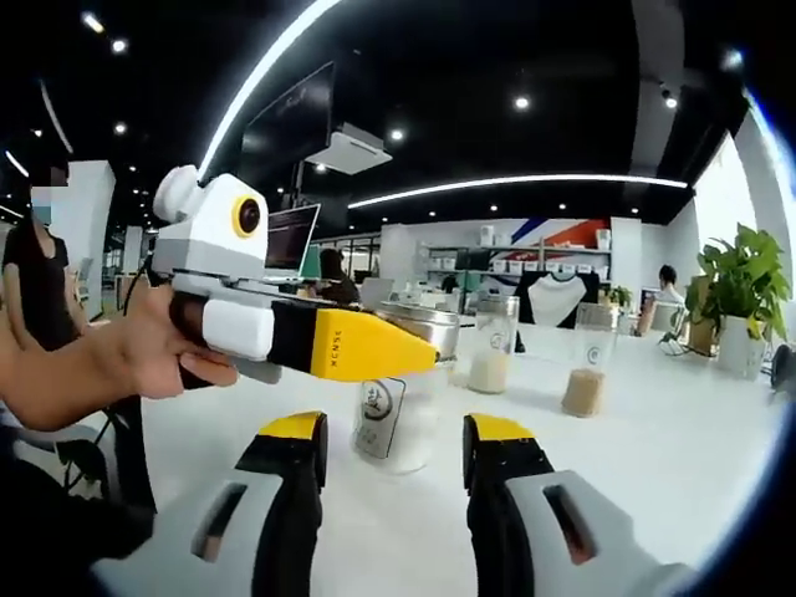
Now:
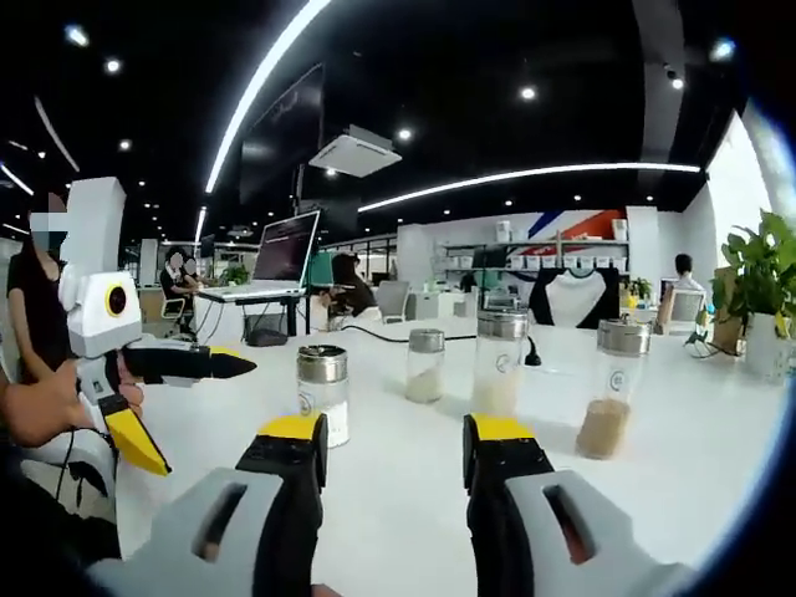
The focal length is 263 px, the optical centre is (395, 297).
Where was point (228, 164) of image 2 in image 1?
[220, 155]
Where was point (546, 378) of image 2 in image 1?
[531, 362]
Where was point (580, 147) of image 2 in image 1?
[568, 157]
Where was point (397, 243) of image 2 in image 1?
[381, 242]
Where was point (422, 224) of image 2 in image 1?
[406, 224]
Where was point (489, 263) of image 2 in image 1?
[472, 265]
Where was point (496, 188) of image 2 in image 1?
[483, 193]
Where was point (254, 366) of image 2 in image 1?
moved
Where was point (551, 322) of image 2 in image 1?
[533, 322]
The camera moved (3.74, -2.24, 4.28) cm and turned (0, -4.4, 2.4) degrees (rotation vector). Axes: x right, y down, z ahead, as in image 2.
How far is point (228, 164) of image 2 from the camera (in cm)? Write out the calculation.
Same point in image 1: (220, 155)
Lens distortion: too large to triangulate
Depth ≈ 326.0 cm
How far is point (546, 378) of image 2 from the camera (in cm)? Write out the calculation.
Same point in image 1: (531, 362)
Lens distortion: too large to triangulate
Depth ≈ 36.2 cm
